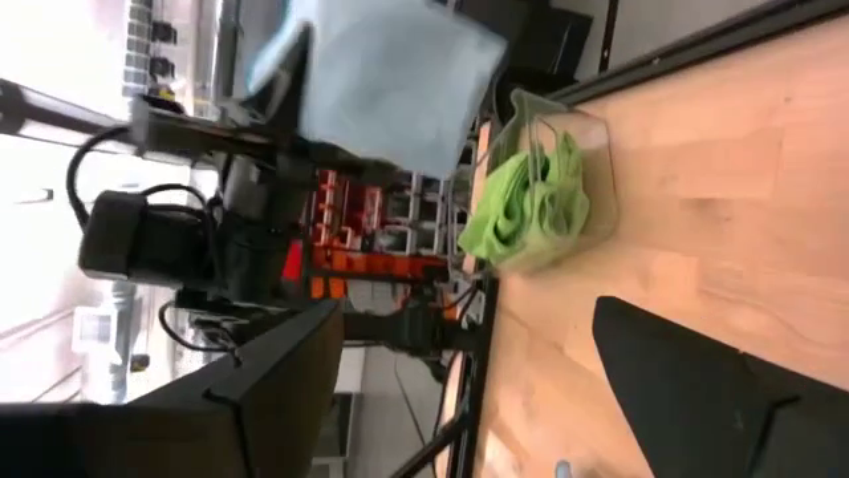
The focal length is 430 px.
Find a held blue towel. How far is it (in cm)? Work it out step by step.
Position in the image: (385, 86)
Endpoints: (279, 29), (474, 116)
Apparent size = sqrt((474 - 279)^2 + (116 - 29)^2) = 214 px
Physical size: about 14.3 cm
Distance from the camera = focal length * physical size / apparent size = 430 * 14.3 / 214 = 28.7 cm
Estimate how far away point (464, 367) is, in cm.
77.0
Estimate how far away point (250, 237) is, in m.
0.309
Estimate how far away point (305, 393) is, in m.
0.081
